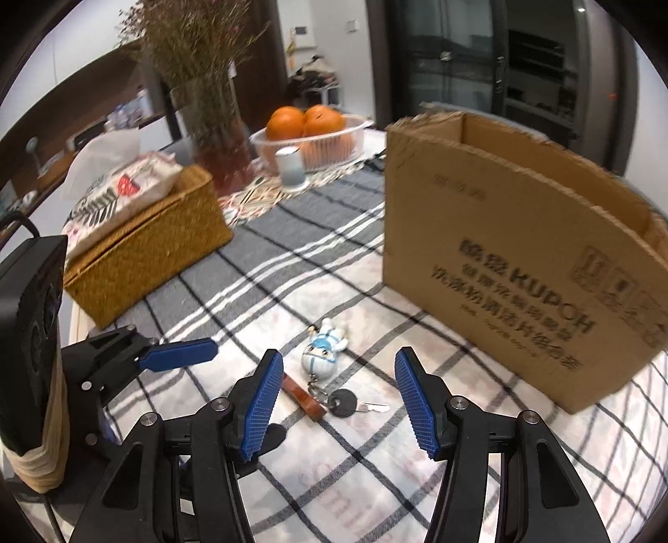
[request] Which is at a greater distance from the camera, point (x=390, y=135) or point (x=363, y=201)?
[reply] point (x=363, y=201)
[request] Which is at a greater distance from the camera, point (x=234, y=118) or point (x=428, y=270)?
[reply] point (x=234, y=118)
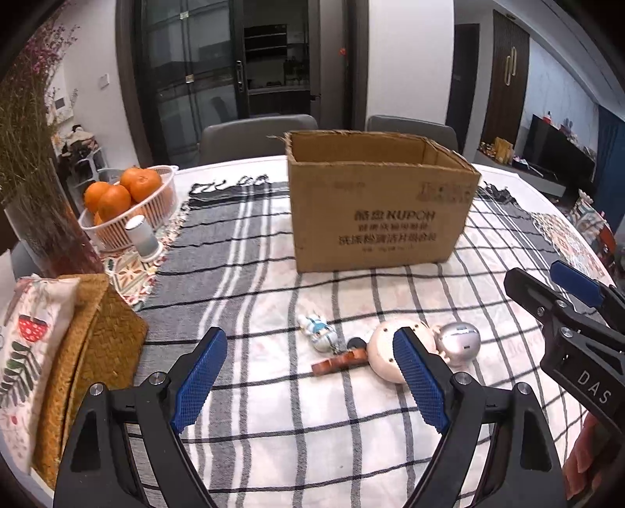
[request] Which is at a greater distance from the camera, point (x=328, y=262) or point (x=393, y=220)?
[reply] point (x=328, y=262)
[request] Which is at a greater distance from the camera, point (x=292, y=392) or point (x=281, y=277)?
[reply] point (x=281, y=277)
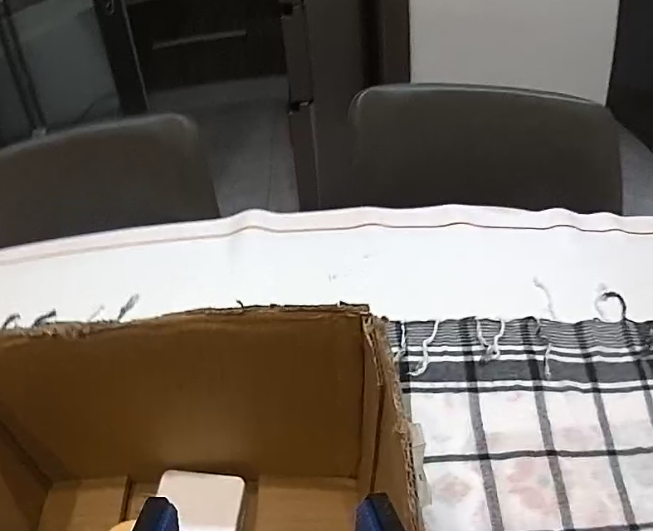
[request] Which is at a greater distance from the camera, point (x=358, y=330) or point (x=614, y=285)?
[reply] point (x=614, y=285)
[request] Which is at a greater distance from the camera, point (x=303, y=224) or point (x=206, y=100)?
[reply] point (x=206, y=100)
